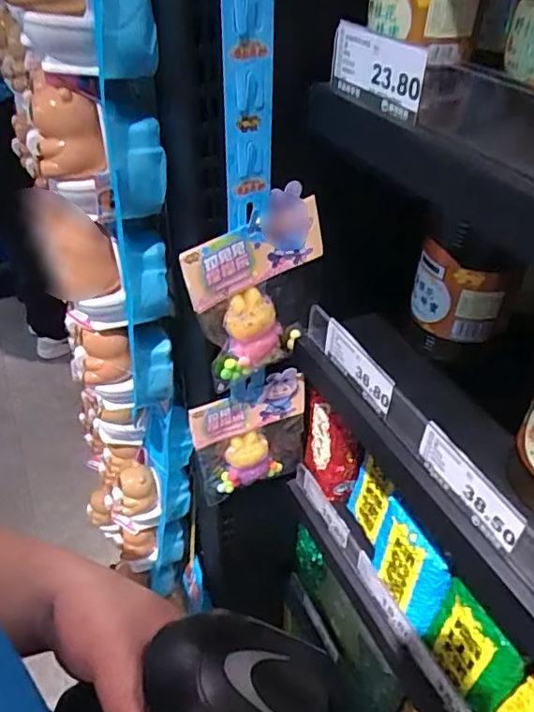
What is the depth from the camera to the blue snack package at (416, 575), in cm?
50.0
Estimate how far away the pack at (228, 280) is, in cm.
48.4
